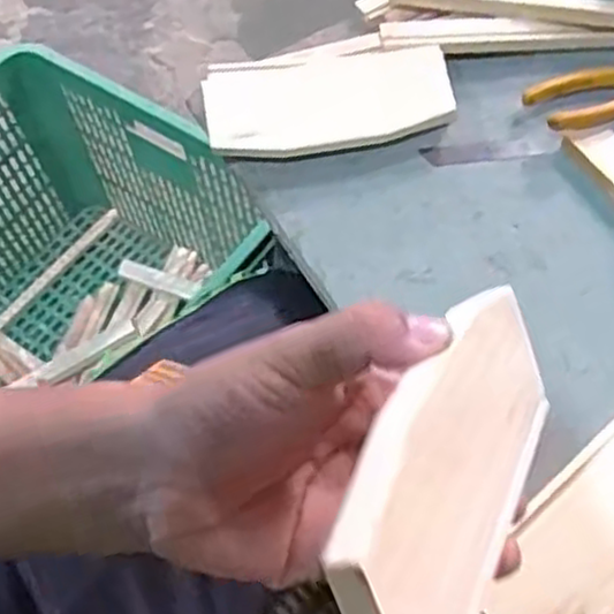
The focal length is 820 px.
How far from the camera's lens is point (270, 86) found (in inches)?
24.66

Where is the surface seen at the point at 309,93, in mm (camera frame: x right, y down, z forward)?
(2, -163, 624)

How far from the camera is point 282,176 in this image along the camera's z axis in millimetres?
608

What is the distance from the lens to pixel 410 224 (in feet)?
1.902

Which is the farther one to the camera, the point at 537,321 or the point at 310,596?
the point at 310,596

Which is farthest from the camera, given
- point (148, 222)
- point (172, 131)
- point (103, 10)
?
point (103, 10)

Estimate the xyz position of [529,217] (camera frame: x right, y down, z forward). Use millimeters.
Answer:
(154, -62, 569)

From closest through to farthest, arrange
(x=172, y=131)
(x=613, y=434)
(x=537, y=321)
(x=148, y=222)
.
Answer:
(x=613, y=434) → (x=537, y=321) → (x=172, y=131) → (x=148, y=222)

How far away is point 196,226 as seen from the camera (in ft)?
3.410

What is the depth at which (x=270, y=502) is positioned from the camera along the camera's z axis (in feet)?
1.000

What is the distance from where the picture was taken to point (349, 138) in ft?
1.995

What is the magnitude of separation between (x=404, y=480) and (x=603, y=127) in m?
0.457

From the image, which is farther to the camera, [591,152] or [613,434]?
[591,152]

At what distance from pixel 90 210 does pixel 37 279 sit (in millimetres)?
123

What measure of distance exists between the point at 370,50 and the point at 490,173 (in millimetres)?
138

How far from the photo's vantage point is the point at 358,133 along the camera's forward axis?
60.8 centimetres

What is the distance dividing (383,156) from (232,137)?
11.2 centimetres

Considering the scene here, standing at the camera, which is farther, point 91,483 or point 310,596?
point 310,596

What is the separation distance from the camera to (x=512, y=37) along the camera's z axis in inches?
25.22

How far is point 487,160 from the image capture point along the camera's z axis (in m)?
0.606

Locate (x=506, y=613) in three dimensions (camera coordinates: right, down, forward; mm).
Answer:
(104, 159, 434)

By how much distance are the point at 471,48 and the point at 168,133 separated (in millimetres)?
375

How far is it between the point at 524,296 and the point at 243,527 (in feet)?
1.028
